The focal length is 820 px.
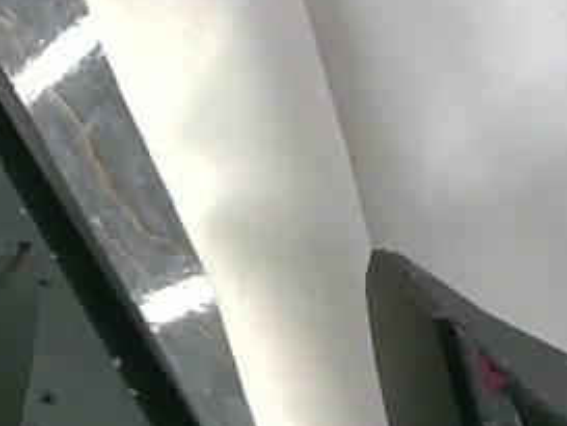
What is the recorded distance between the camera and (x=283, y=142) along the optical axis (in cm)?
17.7

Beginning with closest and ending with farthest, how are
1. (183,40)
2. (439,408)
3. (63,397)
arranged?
(439,408) → (183,40) → (63,397)

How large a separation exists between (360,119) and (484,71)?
0.106 ft

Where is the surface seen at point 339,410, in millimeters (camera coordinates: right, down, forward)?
(12, 44, 188)

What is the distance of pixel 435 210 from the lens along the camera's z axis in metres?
0.193

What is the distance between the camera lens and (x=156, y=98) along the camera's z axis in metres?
0.184

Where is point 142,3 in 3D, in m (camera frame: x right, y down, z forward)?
(-0.032, -0.047, 0.177)

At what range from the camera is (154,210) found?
24.0 centimetres

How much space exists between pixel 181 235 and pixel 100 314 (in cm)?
5.8

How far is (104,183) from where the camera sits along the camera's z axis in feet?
0.810

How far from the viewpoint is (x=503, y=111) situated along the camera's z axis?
175mm

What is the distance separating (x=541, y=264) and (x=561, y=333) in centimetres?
1.7

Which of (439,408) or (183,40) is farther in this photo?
(183,40)

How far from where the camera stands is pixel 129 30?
7.12 inches

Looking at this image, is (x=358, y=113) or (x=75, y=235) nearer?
(x=358, y=113)

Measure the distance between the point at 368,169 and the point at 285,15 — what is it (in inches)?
1.73

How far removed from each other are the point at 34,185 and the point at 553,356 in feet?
0.676

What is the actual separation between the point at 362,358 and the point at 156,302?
0.089 m

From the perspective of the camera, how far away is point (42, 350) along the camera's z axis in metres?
0.296

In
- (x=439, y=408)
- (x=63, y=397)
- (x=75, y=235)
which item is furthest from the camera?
(x=63, y=397)

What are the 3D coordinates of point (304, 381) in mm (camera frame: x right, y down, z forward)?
(4, 38, 187)

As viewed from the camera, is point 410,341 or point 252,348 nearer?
point 410,341

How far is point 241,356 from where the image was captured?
0.630ft
